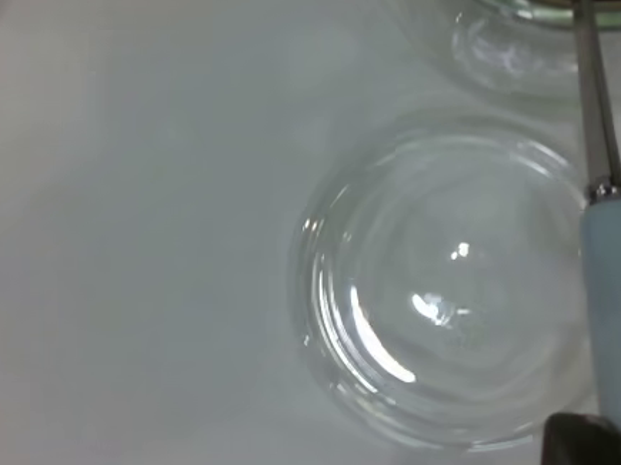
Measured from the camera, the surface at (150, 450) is 25 cm away.
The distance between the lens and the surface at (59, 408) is 25 cm.
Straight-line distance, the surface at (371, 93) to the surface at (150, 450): 12 cm.
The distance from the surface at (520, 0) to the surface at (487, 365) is 10 cm.
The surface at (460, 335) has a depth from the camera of 23 cm.
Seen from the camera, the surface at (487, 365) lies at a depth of 23 cm.
